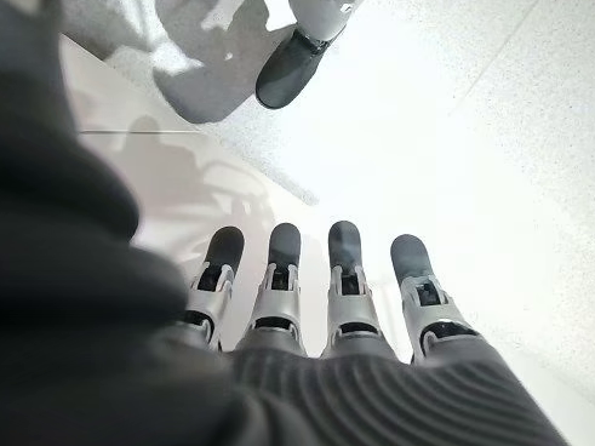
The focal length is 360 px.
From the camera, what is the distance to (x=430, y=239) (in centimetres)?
58.6

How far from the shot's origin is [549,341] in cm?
63.1

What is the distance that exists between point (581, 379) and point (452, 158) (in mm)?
482

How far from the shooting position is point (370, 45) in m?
0.52

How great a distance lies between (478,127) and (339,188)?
0.23m

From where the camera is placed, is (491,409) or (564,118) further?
(564,118)

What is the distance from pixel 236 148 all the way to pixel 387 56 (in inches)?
9.94

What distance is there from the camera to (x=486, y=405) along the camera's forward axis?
0.06 m

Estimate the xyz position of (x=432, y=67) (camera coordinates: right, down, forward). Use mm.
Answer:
(194, -224, 532)

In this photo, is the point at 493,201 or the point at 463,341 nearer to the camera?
the point at 463,341

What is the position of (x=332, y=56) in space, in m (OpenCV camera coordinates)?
(0.050, -0.236, 0.521)

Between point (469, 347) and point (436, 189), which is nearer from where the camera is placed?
point (469, 347)

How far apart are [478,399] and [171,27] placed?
0.57 meters

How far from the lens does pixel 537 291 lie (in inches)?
24.13

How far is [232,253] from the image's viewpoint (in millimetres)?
124

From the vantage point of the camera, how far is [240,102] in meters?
0.52

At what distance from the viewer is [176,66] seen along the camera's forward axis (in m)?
0.51

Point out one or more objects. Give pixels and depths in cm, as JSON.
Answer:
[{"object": "pale floor", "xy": [538, 125], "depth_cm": 56.1}]
